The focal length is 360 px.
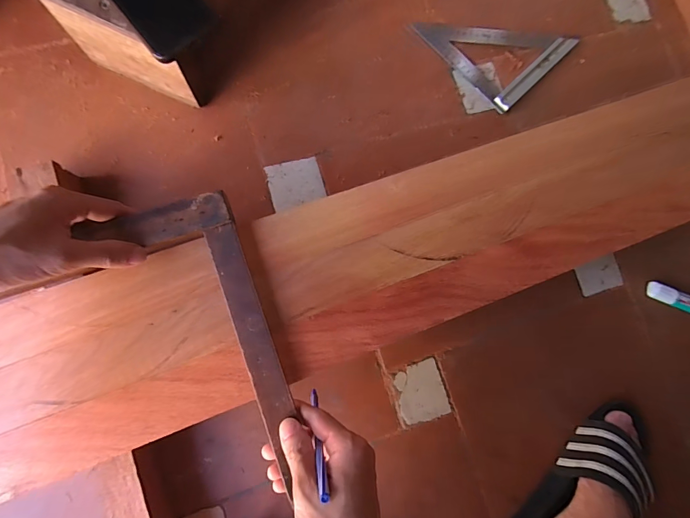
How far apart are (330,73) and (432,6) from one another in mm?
193

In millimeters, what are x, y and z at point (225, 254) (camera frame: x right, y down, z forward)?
(-113, -4, 340)

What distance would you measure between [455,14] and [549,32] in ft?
0.479

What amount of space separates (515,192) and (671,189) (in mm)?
191

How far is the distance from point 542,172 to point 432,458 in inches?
14.52

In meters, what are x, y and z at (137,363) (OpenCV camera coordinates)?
(-0.191, 0.097, 0.333)

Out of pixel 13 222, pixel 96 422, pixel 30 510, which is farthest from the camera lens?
pixel 30 510

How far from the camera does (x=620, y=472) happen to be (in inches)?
16.19

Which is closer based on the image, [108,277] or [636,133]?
[108,277]

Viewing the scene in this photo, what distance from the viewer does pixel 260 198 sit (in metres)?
0.473

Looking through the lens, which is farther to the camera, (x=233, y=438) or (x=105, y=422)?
(x=233, y=438)

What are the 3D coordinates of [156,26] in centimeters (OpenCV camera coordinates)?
(-18.6, -22.9, 35.6)

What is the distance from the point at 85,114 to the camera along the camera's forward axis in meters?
0.458

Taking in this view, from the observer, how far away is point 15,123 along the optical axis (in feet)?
1.474

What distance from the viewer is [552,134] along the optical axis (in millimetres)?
406

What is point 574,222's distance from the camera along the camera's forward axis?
40.0 centimetres

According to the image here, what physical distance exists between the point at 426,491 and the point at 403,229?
327 mm

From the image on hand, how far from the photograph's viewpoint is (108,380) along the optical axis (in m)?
0.328

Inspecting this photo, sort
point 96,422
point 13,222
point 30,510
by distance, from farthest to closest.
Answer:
point 30,510 > point 96,422 > point 13,222

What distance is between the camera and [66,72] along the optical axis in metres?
0.467

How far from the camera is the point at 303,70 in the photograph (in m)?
0.507

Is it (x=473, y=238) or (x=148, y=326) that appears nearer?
(x=148, y=326)

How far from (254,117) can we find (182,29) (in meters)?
0.140
